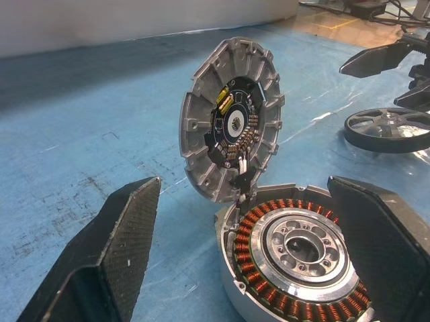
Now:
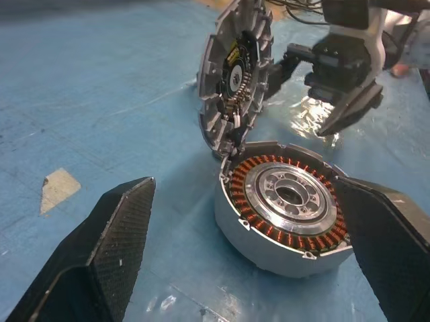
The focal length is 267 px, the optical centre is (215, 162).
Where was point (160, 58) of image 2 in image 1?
hidden
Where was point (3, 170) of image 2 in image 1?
[170, 212]
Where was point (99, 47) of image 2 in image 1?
hidden
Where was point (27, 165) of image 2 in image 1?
[188, 208]
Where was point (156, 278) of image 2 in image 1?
out of view
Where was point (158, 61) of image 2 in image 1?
hidden
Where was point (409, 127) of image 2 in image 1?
out of view
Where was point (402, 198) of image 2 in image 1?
on the gripper
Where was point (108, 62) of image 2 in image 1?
hidden
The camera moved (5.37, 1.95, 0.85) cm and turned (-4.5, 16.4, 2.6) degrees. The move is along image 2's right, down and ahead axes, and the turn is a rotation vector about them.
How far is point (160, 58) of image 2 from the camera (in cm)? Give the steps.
Match in image 1: hidden, so can't triangulate
Depth by eye ~ 36.0 cm
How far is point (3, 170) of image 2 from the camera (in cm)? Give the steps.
Match in image 1: (170, 212)
Lens distortion: too large to triangulate
Depth by eye ~ 17.2 cm
